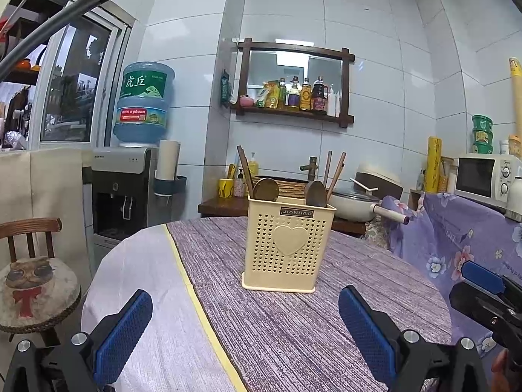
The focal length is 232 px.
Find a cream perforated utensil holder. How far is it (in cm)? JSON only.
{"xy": [288, 252], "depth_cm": 36.3}
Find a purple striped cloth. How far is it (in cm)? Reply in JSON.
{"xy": [301, 328], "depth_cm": 28.6}
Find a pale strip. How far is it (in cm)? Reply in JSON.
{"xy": [156, 265], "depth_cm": 41.7}
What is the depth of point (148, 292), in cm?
32.9
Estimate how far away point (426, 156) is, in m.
1.19
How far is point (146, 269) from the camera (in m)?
0.40
